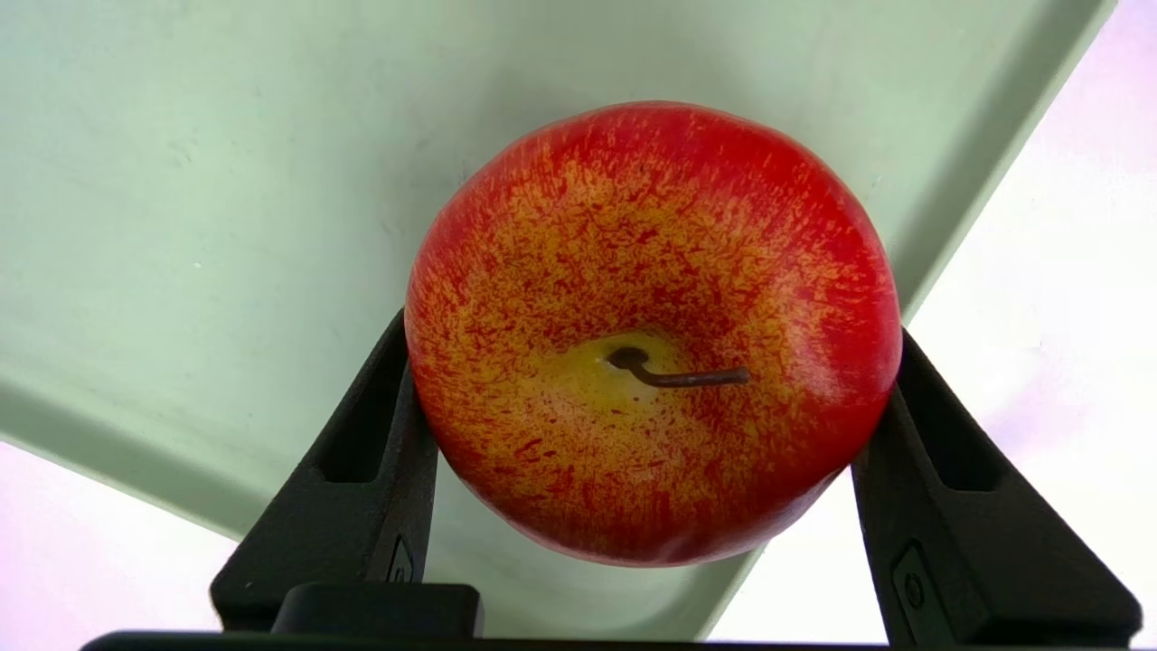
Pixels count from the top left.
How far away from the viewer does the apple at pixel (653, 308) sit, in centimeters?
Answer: The depth is 7.9 centimeters.
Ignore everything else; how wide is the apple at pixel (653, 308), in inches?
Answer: The apple at pixel (653, 308): about 2.6 inches.
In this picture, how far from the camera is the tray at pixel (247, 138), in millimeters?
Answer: 147 millimeters, roughly.
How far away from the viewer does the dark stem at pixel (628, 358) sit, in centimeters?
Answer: Around 8.2 centimeters.
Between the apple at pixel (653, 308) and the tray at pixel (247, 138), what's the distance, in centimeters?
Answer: Best guess: 12.4 centimeters.
